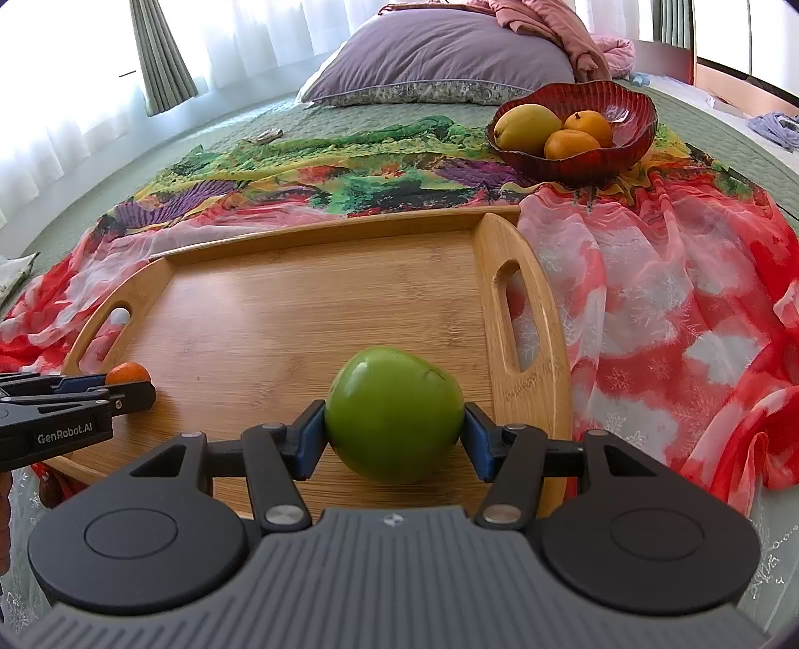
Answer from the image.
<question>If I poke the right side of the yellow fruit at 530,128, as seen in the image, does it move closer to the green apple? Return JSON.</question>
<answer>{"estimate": "yes"}</answer>
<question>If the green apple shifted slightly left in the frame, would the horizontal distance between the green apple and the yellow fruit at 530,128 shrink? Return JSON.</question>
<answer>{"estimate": "no"}</answer>
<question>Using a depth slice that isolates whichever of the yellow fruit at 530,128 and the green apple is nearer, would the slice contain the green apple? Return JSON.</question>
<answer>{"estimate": "yes"}</answer>
